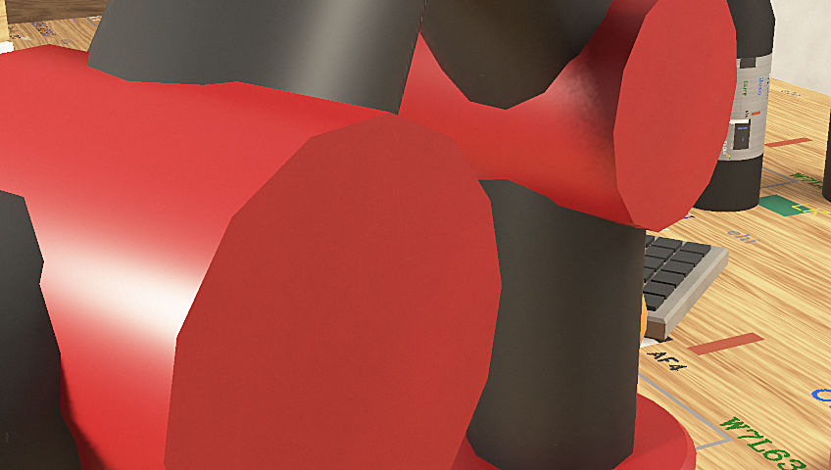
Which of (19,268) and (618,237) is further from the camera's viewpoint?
(618,237)

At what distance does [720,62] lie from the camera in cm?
48.5

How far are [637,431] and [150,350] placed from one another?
381 millimetres

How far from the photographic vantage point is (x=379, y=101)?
0.930ft

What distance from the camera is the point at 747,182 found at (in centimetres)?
91.9

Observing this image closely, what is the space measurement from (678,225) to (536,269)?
43.6 centimetres

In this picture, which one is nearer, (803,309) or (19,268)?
(19,268)

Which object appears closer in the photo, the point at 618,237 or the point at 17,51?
the point at 17,51

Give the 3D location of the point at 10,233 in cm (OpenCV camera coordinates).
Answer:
(-7.4, 0.0, 22.9)

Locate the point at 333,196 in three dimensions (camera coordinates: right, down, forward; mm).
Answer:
(-15, -7, 226)

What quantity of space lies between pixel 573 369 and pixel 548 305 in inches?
1.20

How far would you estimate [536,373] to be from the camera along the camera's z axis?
1.646ft

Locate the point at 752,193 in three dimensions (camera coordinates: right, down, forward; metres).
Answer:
(0.249, -0.031, 0.926)

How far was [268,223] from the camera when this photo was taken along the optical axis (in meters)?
0.21

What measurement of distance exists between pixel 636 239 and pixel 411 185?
26.8cm

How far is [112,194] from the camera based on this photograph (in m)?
0.22

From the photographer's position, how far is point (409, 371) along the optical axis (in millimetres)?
256

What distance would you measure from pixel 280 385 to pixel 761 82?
73.6 cm

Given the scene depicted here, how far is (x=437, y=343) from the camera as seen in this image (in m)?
0.26

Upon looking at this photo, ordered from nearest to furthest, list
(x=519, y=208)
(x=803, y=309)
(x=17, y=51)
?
(x=17, y=51)
(x=519, y=208)
(x=803, y=309)

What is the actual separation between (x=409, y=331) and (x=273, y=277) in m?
0.04

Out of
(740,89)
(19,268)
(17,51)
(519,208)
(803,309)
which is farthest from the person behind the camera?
(740,89)

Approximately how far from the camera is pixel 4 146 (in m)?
0.24
